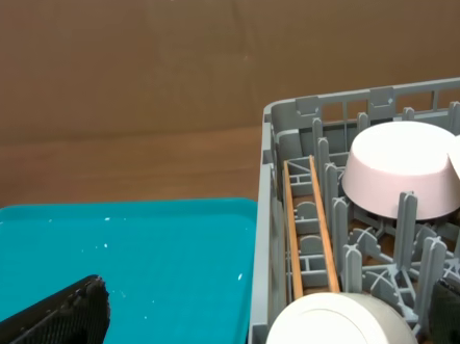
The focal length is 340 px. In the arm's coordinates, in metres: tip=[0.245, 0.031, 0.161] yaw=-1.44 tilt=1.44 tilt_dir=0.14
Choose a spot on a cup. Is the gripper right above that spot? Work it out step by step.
Cup: pixel (338, 328)
Going straight down, the gripper lands: below the image
Gap right in the image ≈ 0.022 m
Gap up in the image ≈ 0.023 m
Image right, in the arm's axes = (cos(yaw), sin(yaw)) = (cos(-1.44), sin(-1.44)) = (0.130, -0.991)
Image up, in the arm's axes = (-sin(yaw), cos(yaw)) = (0.991, 0.130)
Move = gap right × image right + gap up × image up = 0.022 × (0.130, -0.991) + 0.023 × (0.991, 0.130) = (0.026, -0.019) m
New position = tip + move = (0.245, 0.031) + (0.026, -0.019) = (0.271, 0.012) m
Length of the move = √(0.026² + (-0.019)²) = 0.032 m
Lined up (within 0.02 m)? 0.032 ≥ 0.02, so no
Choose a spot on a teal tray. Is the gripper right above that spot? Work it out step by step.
Teal tray: pixel (94, 257)
Going straight down, the gripper lands: below the image
Gap right in the image ≈ -0.220 m
Gap up in the image ≈ 0.206 m
Image right, in the arm's axes = (cos(yaw), sin(yaw)) = (cos(-1.44), sin(-1.44)) = (0.130, -0.991)
Image up, in the arm's axes = (-sin(yaw), cos(yaw)) = (0.991, 0.130)
Move = gap right × image right + gap up × image up = -0.220 × (0.130, -0.991) + 0.206 × (0.991, 0.130) = (0.176, 0.245) m
New position = tip + move = (0.245, 0.031) + (0.176, 0.245) = (0.421, 0.276) m
Length of the move = √(0.176² + 0.245²) = 0.302 m
Lined up (within 0.02 m)? 0.302 ≥ 0.02, so no
